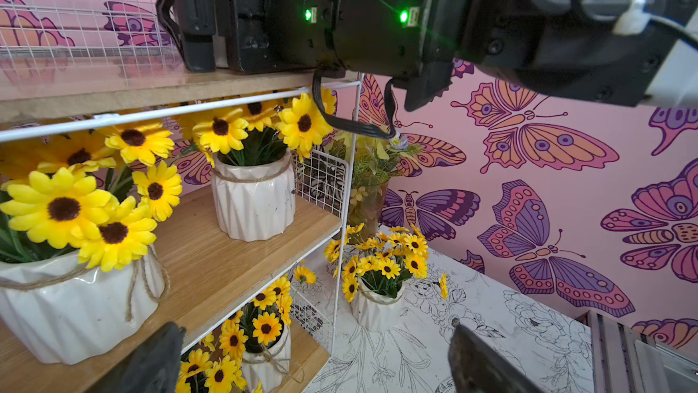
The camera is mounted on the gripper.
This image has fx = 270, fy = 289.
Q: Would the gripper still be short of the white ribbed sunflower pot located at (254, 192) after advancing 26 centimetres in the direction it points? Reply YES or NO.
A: NO.
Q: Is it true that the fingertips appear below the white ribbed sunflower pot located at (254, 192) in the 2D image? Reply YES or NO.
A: YES.
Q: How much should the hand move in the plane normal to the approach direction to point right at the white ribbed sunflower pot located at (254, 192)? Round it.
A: 6 centimetres to the left, then 3 centimetres down.
